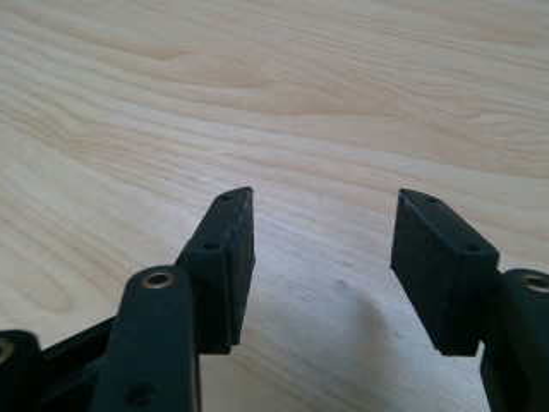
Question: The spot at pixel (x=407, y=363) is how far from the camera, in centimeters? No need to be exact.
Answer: 11

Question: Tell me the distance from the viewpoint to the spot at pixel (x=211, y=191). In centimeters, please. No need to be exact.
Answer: 14

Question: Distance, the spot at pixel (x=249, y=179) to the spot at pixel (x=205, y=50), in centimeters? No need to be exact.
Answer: 9

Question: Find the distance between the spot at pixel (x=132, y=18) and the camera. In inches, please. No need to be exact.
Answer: 9

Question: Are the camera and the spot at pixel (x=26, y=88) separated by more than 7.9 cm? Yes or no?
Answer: yes

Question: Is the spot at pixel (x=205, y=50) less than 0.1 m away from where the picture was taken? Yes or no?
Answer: no

